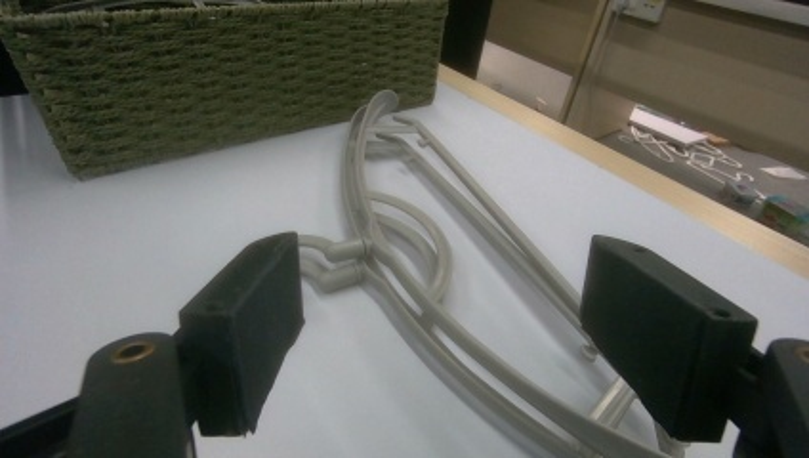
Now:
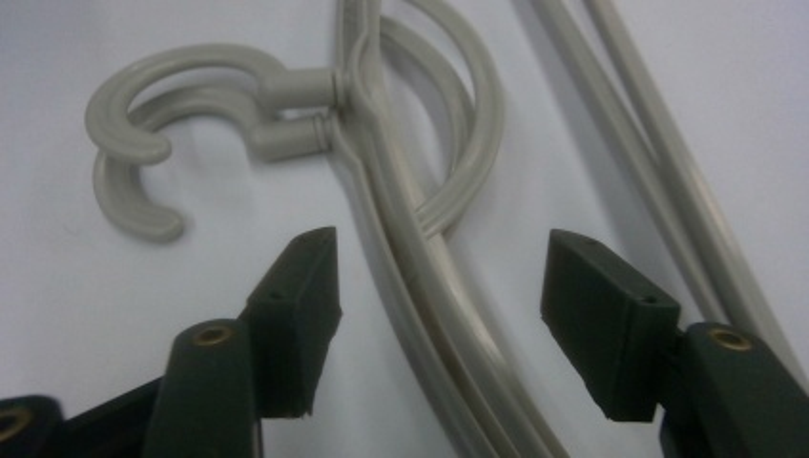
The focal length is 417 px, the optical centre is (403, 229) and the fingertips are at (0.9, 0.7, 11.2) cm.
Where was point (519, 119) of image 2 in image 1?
[460, 259]
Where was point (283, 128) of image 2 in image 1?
[338, 272]
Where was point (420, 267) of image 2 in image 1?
[434, 319]
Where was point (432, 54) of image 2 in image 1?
[407, 228]
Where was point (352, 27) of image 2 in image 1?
[361, 219]
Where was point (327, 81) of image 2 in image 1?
[360, 243]
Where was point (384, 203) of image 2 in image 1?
[401, 300]
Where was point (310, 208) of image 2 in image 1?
[357, 313]
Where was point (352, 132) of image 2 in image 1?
[374, 268]
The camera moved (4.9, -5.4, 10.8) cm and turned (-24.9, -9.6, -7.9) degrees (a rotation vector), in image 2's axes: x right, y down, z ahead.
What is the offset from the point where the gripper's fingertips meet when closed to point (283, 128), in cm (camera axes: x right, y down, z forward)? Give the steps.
Match in image 1: (338, 272)
Lens distortion: small
Without the rotation = (338, 272) rotated by (24.9, 9.6, 7.9) degrees = (415, 81)
Shift in x = 415 - 283 = 132 px
Pixels from centre = 415 - 403 = 12 px
Depth = (focal length * move right - pixels from centre * move ahead) / shift = (417 * 4.9 - 12 * 10.8) / 132 = (2043.3 - 129.6) / 132 = 1913.7 / 132 = 14.5 cm
Right of the camera = (x - centre x) * depth / focal length = (283 - 403) * 14.5 / 417 = -4.2 cm
Down from the camera = (y - centre y) * depth / focal length = (128 - 229) * 14.5 / 417 = -3.5 cm
Offset = (right, down, depth) - fingertips = (-4.2, -3.5, 14.5) - (0.9, 0.7, 11.2) = (-5.1, -4.2, 3.3) cm
Is that point where the fingertips would close? no
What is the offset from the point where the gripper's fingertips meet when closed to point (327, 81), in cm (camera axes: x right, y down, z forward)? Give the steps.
Match in image 1: (360, 243)
Lens distortion: small
Without the rotation = (360, 243) rotated by (24.9, 9.6, 7.9) degrees = (442, 51)
Shift in x = 442 - 327 = 115 px
Pixels from centre = 442 - 403 = 39 px
Depth = (focal length * move right - pixels from centre * move ahead) / shift = (417 * 4.9 - 39 * 10.8) / 115 = (2043.3 - 421.2) / 115 = 1622.1 / 115 = 14.1 cm
Right of the camera = (x - centre x) * depth / focal length = (327 - 403) * 14.1 / 417 = -2.6 cm
Down from the camera = (y - centre y) * depth / focal length = (81 - 229) * 14.1 / 417 = -5.0 cm
Offset = (right, down, depth) - fingertips = (-2.6, -5.0, 14.1) - (0.9, 0.7, 11.2) = (-3.5, -5.7, 2.9) cm
Is that point where the fingertips would close? no
